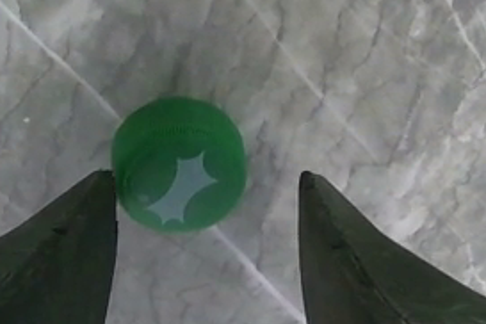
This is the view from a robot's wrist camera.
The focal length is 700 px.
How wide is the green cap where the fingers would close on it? Approximately 1.1 in.
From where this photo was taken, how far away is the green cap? It's 5.7 in away.
